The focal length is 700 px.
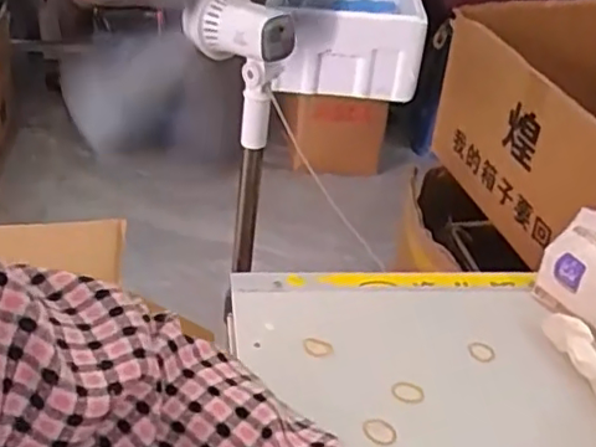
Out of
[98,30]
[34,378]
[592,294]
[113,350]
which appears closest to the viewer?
[34,378]

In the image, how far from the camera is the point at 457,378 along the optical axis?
54.2cm

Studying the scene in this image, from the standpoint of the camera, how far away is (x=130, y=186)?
184.3 cm

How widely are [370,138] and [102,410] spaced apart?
1.660 meters

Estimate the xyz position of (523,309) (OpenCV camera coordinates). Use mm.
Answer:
(181, 70, 600)

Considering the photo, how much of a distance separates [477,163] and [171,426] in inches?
34.58

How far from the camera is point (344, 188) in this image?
1931 mm

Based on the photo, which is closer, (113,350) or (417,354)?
(113,350)

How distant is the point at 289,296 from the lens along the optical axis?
0.596m

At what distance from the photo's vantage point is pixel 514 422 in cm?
51.2

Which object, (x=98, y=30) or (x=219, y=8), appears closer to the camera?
(x=219, y=8)

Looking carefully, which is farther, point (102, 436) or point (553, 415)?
point (553, 415)

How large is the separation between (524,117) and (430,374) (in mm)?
553

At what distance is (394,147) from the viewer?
2263mm

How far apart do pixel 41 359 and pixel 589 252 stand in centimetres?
45.7

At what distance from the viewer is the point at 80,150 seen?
1.925 meters

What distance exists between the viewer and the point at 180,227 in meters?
1.759

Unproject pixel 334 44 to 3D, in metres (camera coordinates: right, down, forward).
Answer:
(0.078, -0.416, 1.619)

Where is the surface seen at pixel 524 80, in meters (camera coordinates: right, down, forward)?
(0.298, -0.193, 0.967)

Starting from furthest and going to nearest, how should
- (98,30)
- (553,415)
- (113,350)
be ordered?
(98,30)
(553,415)
(113,350)

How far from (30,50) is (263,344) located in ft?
5.845

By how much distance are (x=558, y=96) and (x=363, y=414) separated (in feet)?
1.904

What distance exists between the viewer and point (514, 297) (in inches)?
24.26
